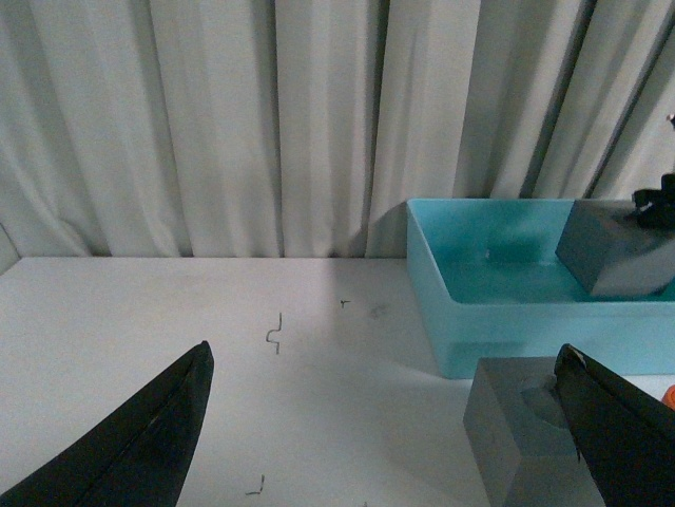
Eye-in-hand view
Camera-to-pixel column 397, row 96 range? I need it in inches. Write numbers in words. nineteen inches
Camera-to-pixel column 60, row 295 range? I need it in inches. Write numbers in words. twenty-two inches
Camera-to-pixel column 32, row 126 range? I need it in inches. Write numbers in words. twenty inches
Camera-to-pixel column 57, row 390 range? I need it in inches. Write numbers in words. seventeen inches
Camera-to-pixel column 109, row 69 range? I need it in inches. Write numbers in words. nineteen inches
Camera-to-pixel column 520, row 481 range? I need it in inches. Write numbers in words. eleven inches
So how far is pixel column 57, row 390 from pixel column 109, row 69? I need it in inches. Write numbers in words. fourteen inches
